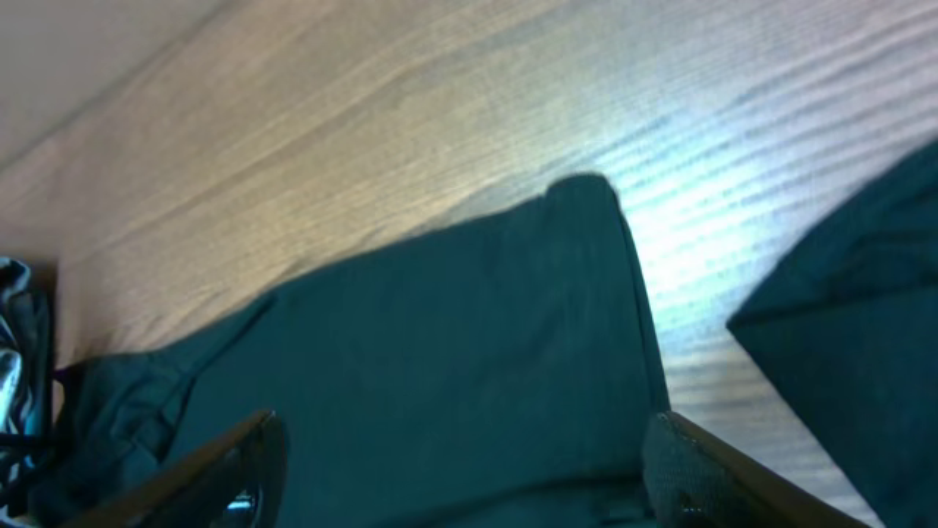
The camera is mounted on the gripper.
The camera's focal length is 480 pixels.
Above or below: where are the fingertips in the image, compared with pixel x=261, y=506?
above

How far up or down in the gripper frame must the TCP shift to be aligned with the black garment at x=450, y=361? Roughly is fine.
down: 11 cm

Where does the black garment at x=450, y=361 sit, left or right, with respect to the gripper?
left

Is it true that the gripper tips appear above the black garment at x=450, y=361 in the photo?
no

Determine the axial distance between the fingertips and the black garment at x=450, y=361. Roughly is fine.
18 cm

